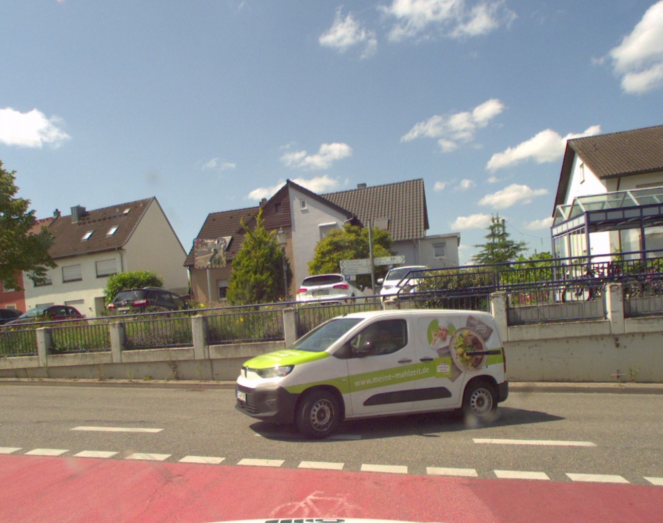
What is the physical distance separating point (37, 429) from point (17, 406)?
122 inches

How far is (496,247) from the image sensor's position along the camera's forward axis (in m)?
54.0

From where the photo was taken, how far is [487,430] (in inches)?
285

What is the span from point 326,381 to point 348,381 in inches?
12.4

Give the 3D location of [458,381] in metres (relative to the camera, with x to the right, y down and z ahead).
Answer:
(1.95, 1.87, 7.77)

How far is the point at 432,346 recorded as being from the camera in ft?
25.2

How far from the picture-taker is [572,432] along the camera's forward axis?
23.3 feet

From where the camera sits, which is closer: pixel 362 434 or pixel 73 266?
pixel 362 434

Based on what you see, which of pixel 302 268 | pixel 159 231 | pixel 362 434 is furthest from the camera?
pixel 159 231

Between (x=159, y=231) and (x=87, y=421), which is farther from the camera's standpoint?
(x=159, y=231)

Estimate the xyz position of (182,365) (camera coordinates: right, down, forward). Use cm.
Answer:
(-413, 282, 1324)

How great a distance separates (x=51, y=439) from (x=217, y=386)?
242 inches

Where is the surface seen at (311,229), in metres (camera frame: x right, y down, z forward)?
(-1.49, -2.01, 33.97)

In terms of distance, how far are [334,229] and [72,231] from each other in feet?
89.7

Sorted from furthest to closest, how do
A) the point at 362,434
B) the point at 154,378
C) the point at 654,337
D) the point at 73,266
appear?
the point at 73,266
the point at 154,378
the point at 654,337
the point at 362,434

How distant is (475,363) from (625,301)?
6.26m

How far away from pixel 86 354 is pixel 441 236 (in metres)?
24.7

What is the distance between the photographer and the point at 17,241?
20.4 meters

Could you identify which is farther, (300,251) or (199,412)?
(300,251)

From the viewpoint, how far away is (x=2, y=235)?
57.5 ft

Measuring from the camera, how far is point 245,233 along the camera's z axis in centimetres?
3505

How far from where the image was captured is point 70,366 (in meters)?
13.8

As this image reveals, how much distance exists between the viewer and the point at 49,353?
46.2 ft
